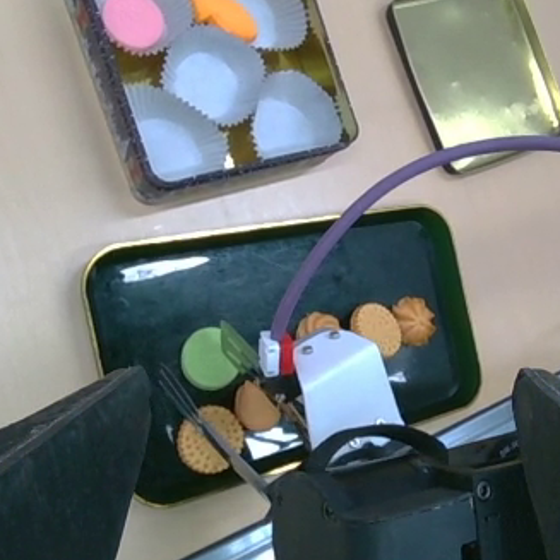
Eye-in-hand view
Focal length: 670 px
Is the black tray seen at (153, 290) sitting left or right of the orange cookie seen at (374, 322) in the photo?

left

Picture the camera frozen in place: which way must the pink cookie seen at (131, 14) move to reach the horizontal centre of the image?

right

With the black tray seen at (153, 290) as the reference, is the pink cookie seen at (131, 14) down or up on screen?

up

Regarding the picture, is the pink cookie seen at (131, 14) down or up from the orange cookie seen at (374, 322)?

up

